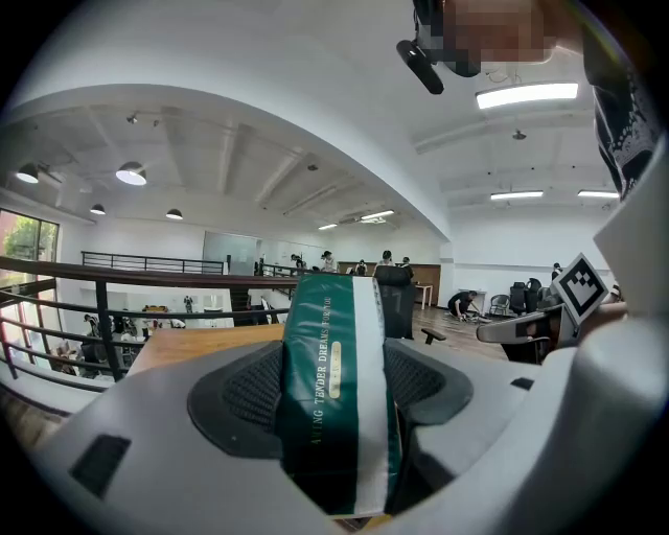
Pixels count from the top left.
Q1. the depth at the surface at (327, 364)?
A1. about 0.08 m

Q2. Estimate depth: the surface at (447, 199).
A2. about 3.83 m

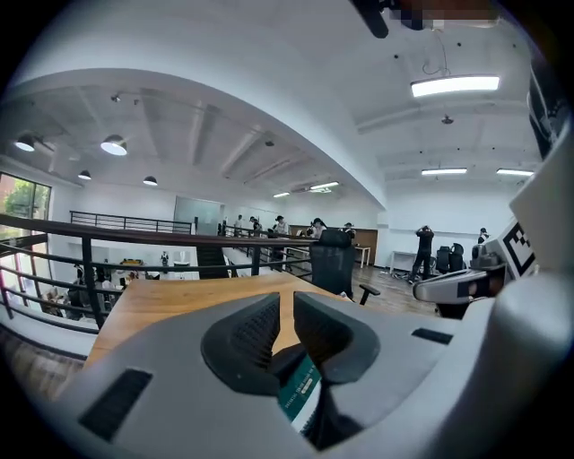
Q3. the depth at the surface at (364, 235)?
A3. about 4.84 m

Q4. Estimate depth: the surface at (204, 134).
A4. about 3.21 m

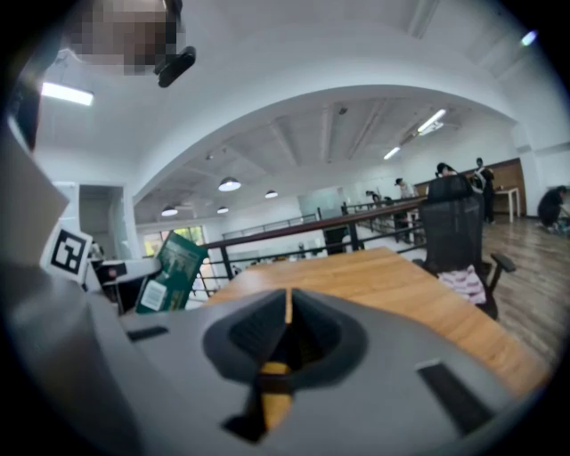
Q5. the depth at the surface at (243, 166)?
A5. about 5.09 m

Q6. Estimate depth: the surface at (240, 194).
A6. about 7.03 m

